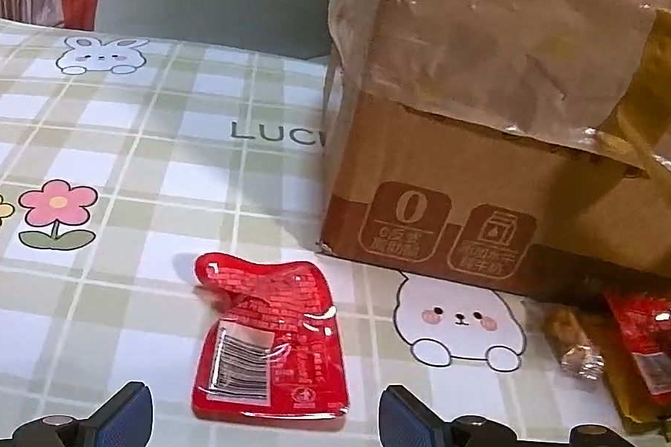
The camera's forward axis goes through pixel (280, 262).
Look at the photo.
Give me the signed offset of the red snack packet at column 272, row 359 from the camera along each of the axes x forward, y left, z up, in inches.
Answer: (8.4, -0.1, -1.4)
